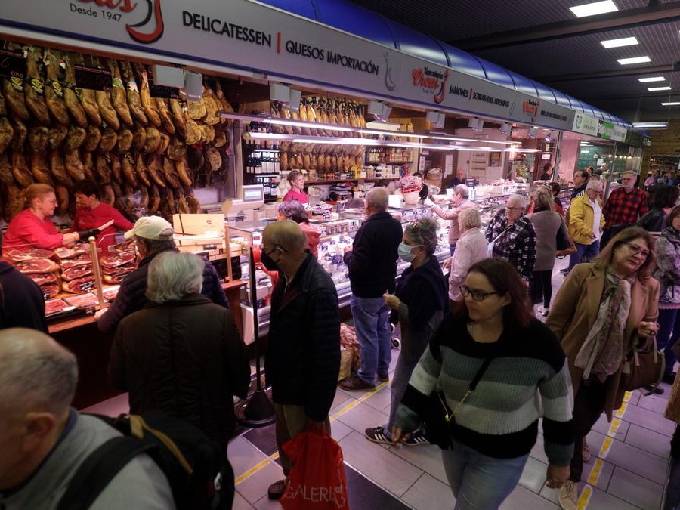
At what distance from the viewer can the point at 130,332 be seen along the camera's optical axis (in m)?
2.01

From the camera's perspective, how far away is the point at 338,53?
3287 mm

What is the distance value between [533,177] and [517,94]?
938 cm

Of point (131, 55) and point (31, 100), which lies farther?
point (31, 100)

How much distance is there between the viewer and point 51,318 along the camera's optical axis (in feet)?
10.1

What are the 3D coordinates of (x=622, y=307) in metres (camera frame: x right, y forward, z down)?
(1.76, 2.37, 0.32)

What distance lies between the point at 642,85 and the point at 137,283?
16.3m

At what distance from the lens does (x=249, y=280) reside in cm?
391

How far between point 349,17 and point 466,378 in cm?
315

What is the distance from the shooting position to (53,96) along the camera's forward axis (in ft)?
13.7

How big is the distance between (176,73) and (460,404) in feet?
9.01

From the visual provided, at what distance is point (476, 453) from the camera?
1820 millimetres

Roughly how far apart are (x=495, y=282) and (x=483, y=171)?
1188cm

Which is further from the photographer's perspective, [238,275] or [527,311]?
[238,275]

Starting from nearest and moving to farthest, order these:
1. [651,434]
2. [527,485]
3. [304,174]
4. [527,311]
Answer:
1. [527,311]
2. [527,485]
3. [651,434]
4. [304,174]

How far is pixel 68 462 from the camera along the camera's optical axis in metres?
0.91

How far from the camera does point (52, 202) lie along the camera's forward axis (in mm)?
4206

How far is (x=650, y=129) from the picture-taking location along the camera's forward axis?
66.3 ft

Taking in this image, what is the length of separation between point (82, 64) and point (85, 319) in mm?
3000

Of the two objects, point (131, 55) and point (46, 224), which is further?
point (46, 224)

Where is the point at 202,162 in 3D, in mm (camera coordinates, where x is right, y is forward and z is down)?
(-2141, 6219, -1447)

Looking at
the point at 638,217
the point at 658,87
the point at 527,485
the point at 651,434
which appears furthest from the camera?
the point at 658,87

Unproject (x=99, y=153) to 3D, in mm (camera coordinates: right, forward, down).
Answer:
(-3030, 5043, -1279)
